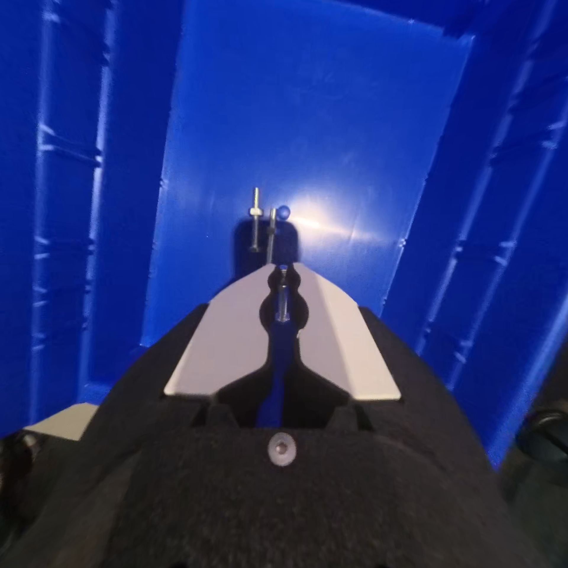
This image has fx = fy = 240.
**Estimate depth: the bolt near <282, 302>. I need it in meters.**
Around 0.138 metres.

**Pixel <489, 257> further away than pixel <412, 159>?**
No.

**How far does pixel <265, 349> lie from the point of view of this shot (meters)?**
Around 0.076 metres.

**Is pixel <125, 419> less than 0.1 metres out from the lens?**
Yes.

**Please report the distance between the lens and pixel <511, 247>. I need it in meters.**
Around 0.101 metres.

